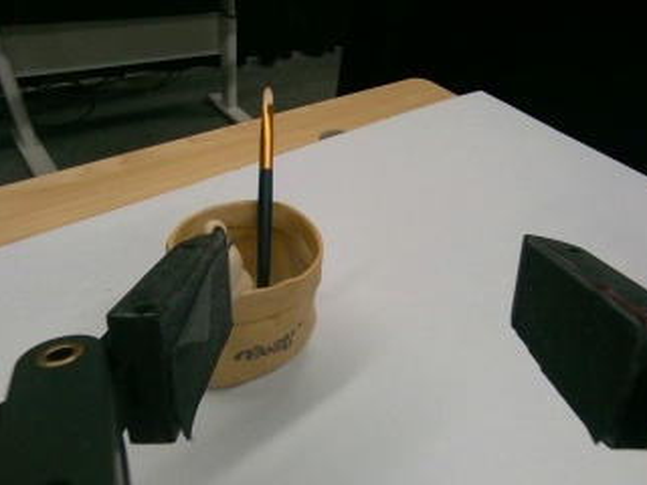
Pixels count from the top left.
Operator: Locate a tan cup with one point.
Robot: 255,294
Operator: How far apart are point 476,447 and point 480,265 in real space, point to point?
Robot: 150 millimetres
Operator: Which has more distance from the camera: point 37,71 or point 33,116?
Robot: point 33,116
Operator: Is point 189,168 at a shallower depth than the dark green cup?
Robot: I don't see any dark green cup in this image.
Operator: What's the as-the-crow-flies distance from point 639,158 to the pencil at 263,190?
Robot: 796 millimetres
